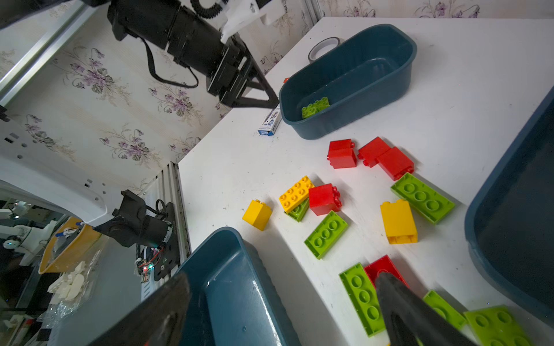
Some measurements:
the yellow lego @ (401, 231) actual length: 4.9 cm
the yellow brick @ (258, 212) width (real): 4.3 cm
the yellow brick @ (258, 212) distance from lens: 34.9 cm
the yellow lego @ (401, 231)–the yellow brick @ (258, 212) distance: 21.7 cm
